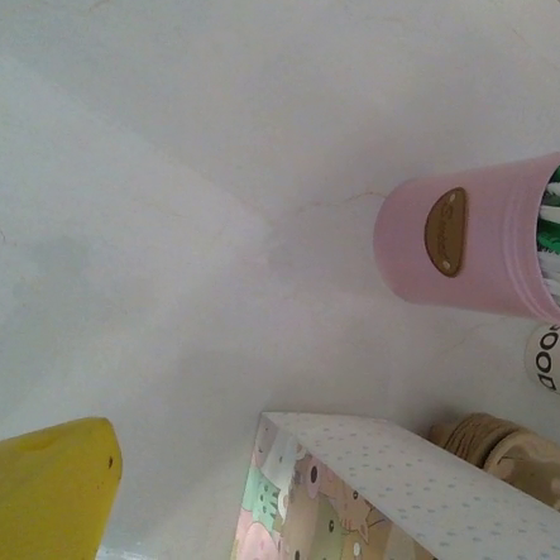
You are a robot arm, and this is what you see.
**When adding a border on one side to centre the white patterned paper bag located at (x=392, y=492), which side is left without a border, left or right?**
Left

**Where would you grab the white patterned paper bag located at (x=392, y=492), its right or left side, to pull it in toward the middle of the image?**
Left

